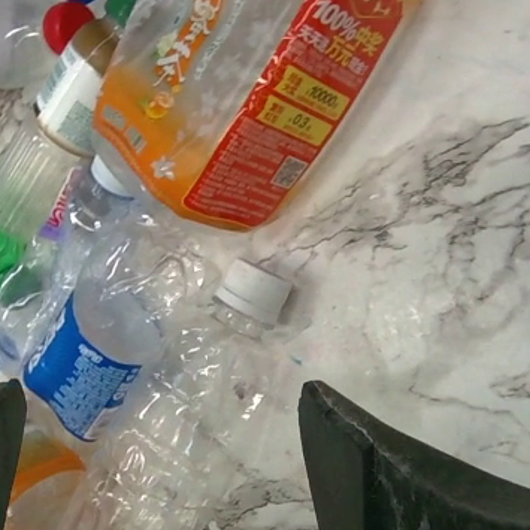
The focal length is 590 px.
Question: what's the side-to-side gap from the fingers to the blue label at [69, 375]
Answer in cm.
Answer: Left 5.7 centimeters.

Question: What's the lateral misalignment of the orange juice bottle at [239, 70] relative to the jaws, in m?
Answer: Right 0.028 meters.

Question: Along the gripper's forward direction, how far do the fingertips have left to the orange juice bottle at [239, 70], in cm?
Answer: 13.6 centimeters.

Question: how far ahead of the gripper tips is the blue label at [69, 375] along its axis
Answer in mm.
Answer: 109 millimeters.

